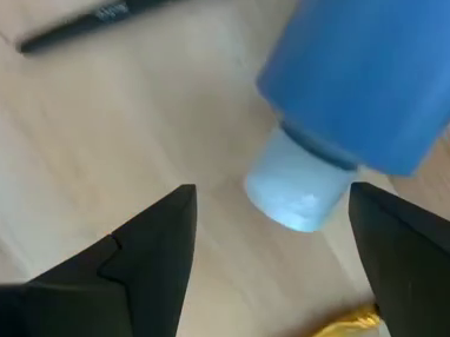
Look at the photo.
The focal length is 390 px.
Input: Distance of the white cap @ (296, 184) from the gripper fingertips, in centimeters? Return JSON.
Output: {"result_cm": 0.7}
